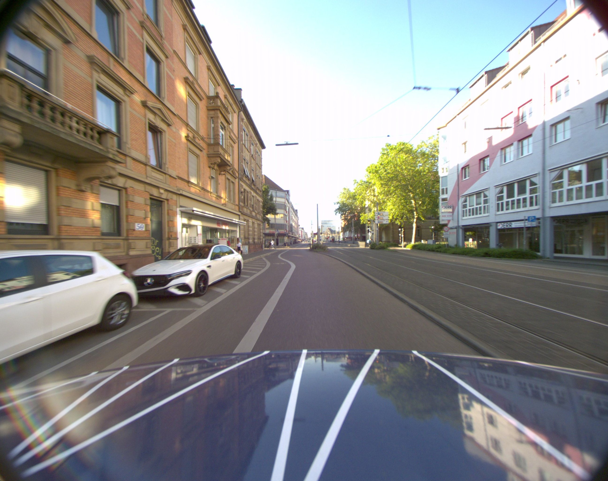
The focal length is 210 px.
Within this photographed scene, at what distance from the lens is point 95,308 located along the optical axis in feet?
11.5

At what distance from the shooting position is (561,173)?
14.5 metres

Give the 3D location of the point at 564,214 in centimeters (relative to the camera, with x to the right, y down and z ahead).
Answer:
(1735, -193, 1428)

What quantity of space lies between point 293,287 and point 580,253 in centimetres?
2371

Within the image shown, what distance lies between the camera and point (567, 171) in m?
14.2

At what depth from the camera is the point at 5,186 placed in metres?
5.69

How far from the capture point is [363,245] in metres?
36.9

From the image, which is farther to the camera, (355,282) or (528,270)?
(528,270)

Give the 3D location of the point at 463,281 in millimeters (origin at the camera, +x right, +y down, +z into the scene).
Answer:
(5696, 1393, 7661)

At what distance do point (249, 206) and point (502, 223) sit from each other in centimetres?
2631

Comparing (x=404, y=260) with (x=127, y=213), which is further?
(x=404, y=260)

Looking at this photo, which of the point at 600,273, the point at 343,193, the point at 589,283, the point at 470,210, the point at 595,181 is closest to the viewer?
the point at 589,283

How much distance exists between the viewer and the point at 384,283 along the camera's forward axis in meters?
7.50

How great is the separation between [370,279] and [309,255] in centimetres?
1425

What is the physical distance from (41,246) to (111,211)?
9.90ft

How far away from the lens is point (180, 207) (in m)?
12.7

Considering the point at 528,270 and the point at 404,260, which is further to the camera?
the point at 404,260

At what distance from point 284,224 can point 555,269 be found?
184ft

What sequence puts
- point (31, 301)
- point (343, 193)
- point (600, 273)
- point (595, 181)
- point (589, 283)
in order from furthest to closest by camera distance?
point (343, 193) > point (595, 181) > point (600, 273) > point (589, 283) > point (31, 301)

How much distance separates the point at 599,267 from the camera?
12064 millimetres

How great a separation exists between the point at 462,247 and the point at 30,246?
31123 mm

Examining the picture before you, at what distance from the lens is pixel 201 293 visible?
6302mm

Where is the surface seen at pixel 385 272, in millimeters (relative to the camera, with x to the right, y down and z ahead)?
(3841, 1385, 10182)
